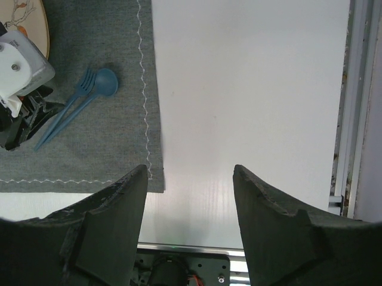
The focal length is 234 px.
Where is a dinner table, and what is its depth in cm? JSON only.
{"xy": [239, 89], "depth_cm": 34.3}
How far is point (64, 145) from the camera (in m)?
0.388
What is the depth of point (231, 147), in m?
0.360
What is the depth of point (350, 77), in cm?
34.0
